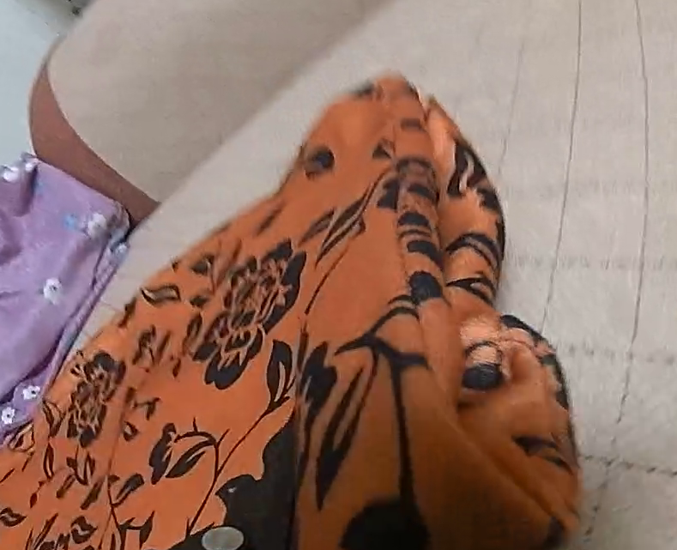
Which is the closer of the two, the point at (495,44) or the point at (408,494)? the point at (408,494)
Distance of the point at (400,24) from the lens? 39.1 centimeters
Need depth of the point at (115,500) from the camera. 21.8 centimeters
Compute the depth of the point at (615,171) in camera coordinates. 18.4 centimeters
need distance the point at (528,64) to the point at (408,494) 25.2 centimeters
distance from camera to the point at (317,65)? 45.1 centimeters
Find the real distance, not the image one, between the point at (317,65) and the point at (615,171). 33.0 centimeters
